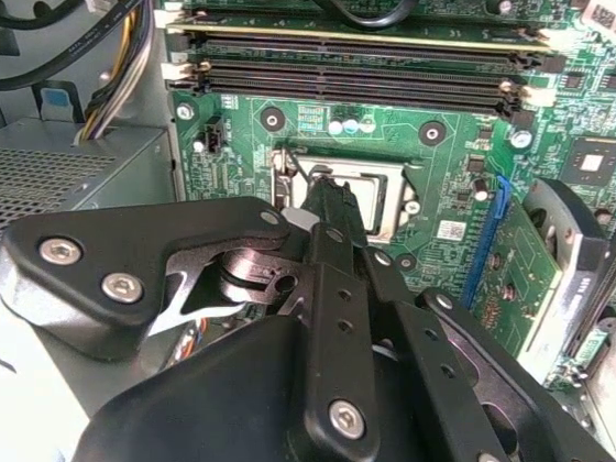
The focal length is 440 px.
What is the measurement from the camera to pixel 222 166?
0.228 m

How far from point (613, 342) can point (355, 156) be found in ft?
0.609

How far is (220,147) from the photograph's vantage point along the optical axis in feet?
0.713

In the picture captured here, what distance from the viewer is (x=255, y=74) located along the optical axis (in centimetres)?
19.3

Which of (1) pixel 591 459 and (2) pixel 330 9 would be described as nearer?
(1) pixel 591 459

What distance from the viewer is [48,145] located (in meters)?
0.209

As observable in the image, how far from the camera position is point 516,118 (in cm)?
17.2

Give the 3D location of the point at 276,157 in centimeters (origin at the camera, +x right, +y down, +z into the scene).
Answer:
(-1.6, -3.6, 21.7)

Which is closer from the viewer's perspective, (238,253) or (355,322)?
(355,322)

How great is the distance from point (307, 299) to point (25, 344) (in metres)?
0.052

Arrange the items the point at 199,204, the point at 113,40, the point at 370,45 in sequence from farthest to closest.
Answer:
the point at 113,40, the point at 370,45, the point at 199,204

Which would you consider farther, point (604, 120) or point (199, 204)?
point (604, 120)

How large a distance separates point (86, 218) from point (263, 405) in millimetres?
49

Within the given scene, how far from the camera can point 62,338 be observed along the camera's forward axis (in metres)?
0.070

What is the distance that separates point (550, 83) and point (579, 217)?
64mm

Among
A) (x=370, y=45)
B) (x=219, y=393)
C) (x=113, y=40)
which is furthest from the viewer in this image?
(x=113, y=40)

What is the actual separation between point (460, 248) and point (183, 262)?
0.177m

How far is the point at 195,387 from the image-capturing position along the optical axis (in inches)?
2.59

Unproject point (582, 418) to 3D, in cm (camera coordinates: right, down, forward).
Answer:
(16.8, 11.5, 26.6)

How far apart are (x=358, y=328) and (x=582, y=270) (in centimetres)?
10.6

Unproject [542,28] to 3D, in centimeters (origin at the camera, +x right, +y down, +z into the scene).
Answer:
(8.8, -7.6, 16.4)

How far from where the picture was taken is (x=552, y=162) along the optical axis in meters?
0.201

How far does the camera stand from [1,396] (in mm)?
130
